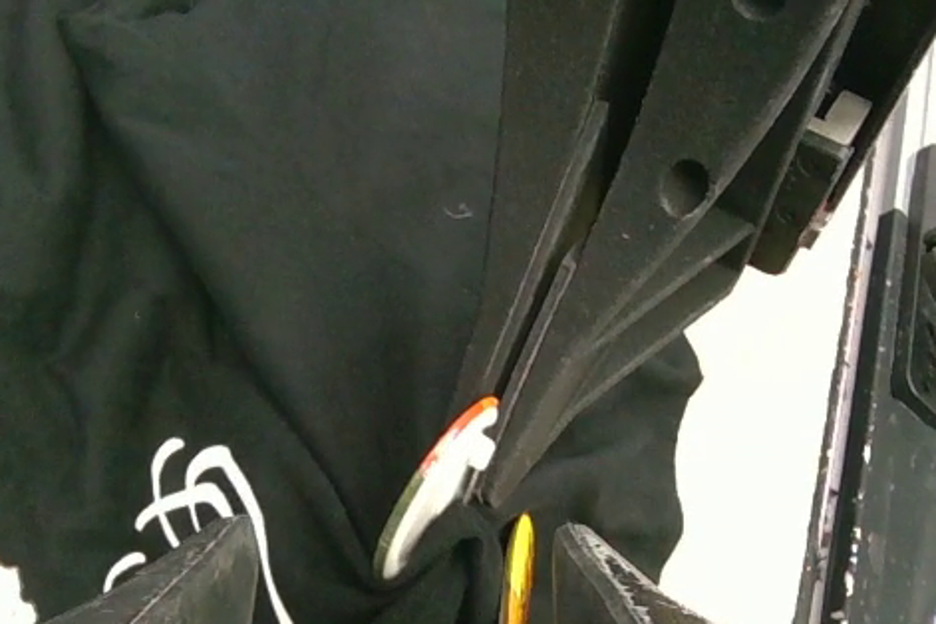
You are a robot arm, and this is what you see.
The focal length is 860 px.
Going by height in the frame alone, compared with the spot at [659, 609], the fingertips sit higher.
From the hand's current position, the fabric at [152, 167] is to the left.
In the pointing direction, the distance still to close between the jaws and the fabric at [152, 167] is 0.118 metres.
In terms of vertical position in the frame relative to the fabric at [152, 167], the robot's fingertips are further down.
